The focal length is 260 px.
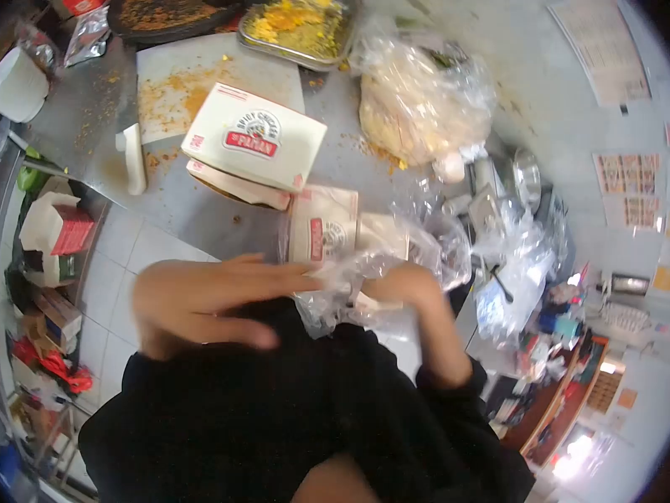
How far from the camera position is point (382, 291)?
28.5 cm

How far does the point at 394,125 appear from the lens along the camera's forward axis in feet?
1.395

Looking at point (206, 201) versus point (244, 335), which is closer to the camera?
point (244, 335)

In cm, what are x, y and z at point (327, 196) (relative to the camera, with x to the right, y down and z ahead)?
(-1.1, -8.8, 41.0)

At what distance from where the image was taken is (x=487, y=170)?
572 mm

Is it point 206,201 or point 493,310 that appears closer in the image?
point 206,201

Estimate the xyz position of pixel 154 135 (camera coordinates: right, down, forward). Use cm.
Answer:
(-31.4, -20.6, 33.5)

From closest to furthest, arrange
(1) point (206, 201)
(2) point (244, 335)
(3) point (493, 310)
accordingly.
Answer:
(2) point (244, 335) < (1) point (206, 201) < (3) point (493, 310)

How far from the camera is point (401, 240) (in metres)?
0.452

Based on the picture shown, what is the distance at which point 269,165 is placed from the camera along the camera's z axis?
0.309 metres

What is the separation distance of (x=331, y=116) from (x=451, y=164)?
287 millimetres

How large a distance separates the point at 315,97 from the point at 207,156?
279 mm

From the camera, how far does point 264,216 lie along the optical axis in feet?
1.442

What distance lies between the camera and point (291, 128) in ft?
1.022

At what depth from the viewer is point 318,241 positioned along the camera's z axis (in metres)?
0.409

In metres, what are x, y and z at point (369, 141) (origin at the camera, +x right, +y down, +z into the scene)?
(0.073, -0.227, 0.495)

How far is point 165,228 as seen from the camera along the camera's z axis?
0.372 meters

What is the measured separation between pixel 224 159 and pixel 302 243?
17.4 cm

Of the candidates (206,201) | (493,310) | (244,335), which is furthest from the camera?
(493,310)

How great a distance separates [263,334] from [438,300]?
0.635 feet

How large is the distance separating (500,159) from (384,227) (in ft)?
1.809

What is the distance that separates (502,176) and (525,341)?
714 mm
